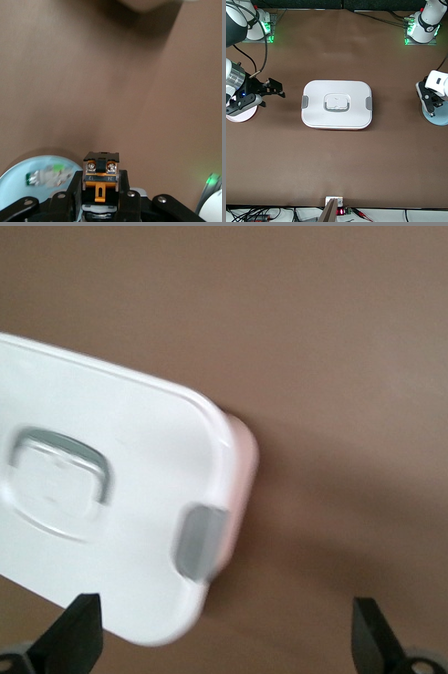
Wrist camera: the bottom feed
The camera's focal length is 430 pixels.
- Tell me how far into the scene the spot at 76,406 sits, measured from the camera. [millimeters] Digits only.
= 403
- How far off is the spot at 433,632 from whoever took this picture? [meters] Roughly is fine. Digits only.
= 0.43
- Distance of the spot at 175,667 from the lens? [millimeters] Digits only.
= 557
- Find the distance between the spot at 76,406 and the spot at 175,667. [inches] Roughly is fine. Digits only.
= 14
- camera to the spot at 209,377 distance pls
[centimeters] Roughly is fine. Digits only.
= 52
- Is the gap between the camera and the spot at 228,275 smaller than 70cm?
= Yes
